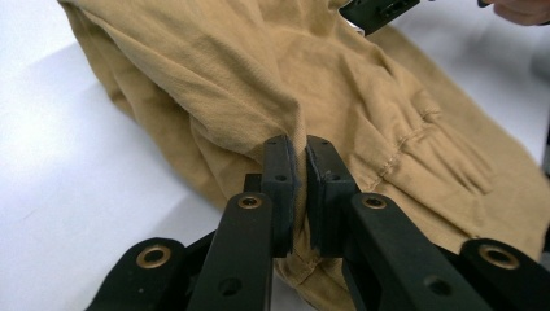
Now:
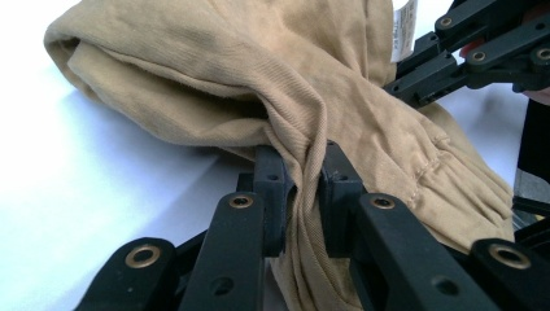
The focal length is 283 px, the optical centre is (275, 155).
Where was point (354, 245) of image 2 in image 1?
on the gripper
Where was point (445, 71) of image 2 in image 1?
moved
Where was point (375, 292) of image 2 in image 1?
on the gripper
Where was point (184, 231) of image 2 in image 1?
hidden
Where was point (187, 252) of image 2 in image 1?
on the gripper
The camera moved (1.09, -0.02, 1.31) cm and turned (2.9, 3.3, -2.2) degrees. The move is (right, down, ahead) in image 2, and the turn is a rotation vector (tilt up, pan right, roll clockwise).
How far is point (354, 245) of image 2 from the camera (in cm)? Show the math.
Match in image 1: it moves with the camera, so can't triangulate
Estimated depth ~ 7.5 cm
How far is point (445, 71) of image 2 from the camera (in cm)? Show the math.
Match in image 1: it moved, so can't triangulate
Estimated depth ~ 14.6 cm
